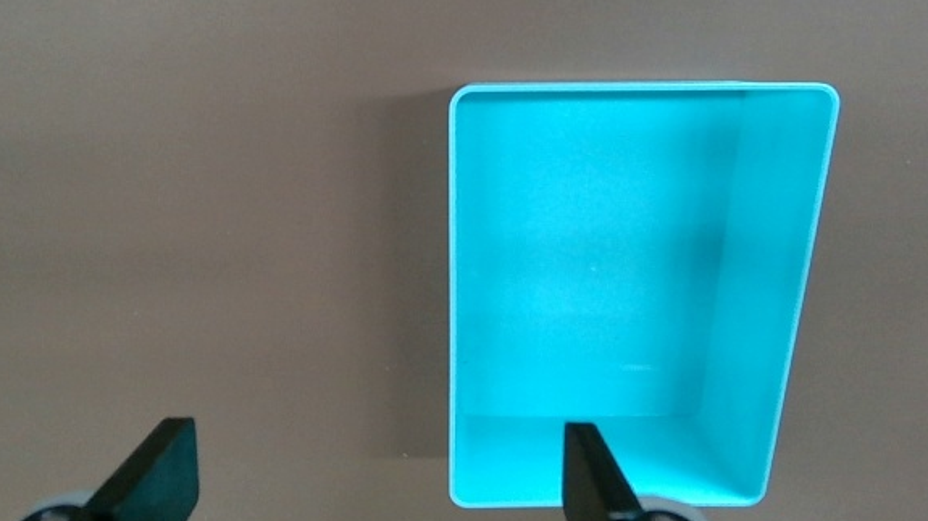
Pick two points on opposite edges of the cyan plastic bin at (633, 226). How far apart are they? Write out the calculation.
Real size ~ 26.1 cm
Opposite edges: (451, 294), (802, 294)
Size in the image = 802 - 451 = 351 px
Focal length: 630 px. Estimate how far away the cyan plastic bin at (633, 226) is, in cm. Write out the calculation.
Depth = focal length * real size / size in the image = 630 * 26.1 / 351 = 46.8 cm
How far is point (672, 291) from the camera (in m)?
0.53
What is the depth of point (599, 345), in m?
0.55
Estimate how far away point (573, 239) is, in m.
0.52
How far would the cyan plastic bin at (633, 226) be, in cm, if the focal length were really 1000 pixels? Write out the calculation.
Depth = focal length * real size / size in the image = 1000 * 26.1 / 351 = 74.4 cm
